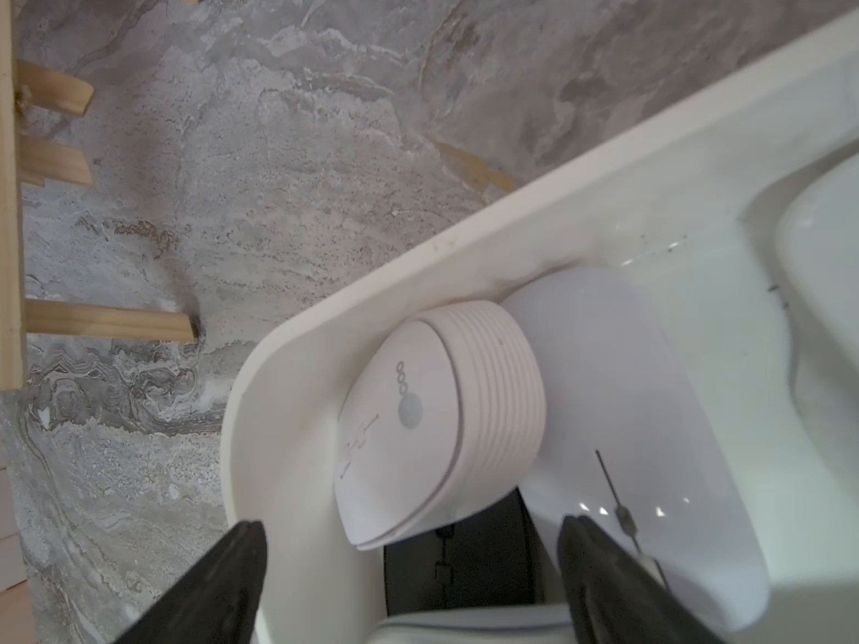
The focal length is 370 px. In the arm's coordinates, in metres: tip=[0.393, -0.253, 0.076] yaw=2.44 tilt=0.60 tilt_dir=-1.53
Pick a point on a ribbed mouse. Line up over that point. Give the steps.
Ribbed mouse: at (443, 417)
Where the gripper would land: (426, 513)
Offset right in the picture ≈ 0.004 m
Offset up in the picture ≈ 0.026 m
Picture right, in the arm's axes = (cos(yaw), sin(yaw)) = (cos(2.44), sin(2.44)) = (-0.764, 0.645)
Picture up, in the arm's axes = (-sin(yaw), cos(yaw)) = (-0.645, -0.764)
Move = offset right × picture right + offset up × picture up = 0.004 × (-0.764, 0.645) + 0.026 × (-0.645, -0.764) = (-0.020, -0.017) m
New position = tip + move = (0.393, -0.253) + (-0.020, -0.017) = (0.373, -0.270) m
Distance to move = √((-0.020)² + (-0.017)²) = 0.026 m
Lined up to begin with (within 0.02 m)? 0.026 ≥ 0.02, so no
